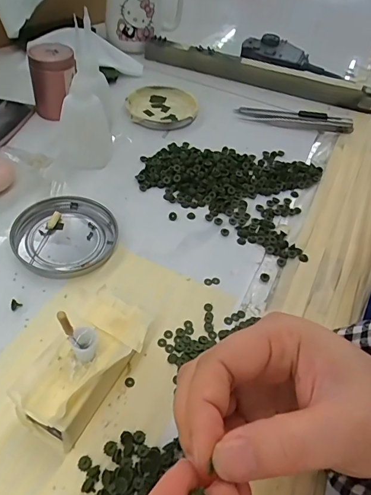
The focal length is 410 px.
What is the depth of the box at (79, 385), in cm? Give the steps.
Endpoints: (118, 298), (36, 433)
Physical size ~ 9.1 cm
Size in pixels = sqrt((118 - 36)**2 + (433 - 298)**2) = 158 px
Distance = focal length * physical size / size in pixels = 410 * 9.1 / 158 = 23.6 cm
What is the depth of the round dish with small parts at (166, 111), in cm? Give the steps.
Endpoints: (125, 107), (198, 107)
Physical size ~ 8.2 cm
Size in pixels = 198 - 125 = 73 px
Distance = focal length * physical size / size in pixels = 410 * 8.2 / 73 = 46.1 cm
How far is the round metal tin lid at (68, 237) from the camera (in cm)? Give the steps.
Endpoints: (9, 237), (118, 237)
Physical size ~ 8.5 cm
Size in pixels = 118 - 9 = 109 px
Distance = focal length * physical size / size in pixels = 410 * 8.5 / 109 = 32.0 cm
